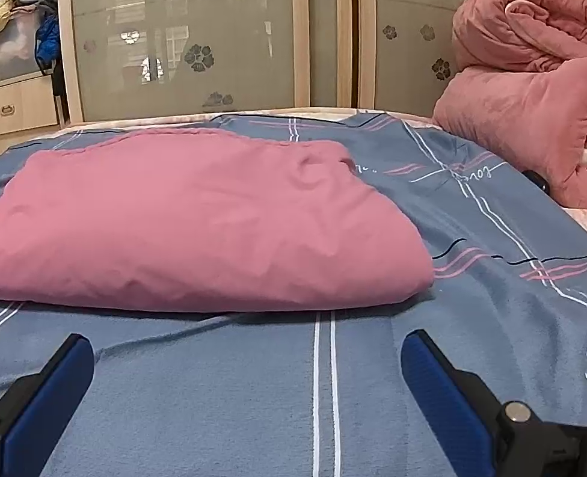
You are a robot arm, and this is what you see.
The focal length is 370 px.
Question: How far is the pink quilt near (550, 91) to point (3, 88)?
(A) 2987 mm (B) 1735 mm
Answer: B

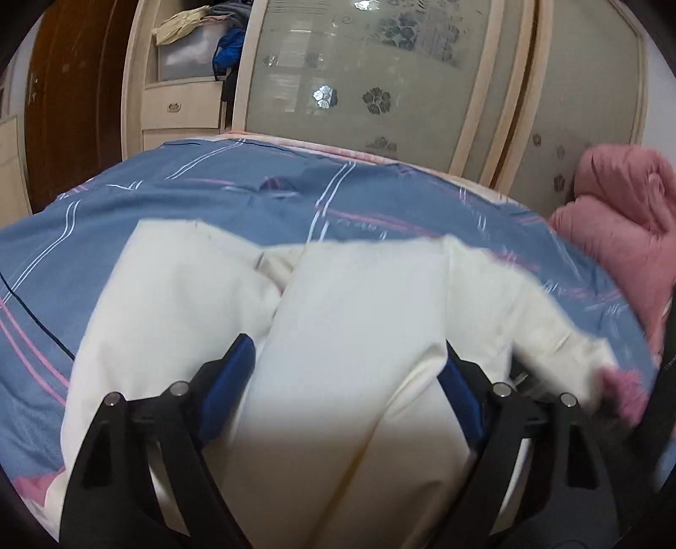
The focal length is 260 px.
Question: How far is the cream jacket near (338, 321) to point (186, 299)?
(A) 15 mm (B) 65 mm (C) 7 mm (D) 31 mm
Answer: B

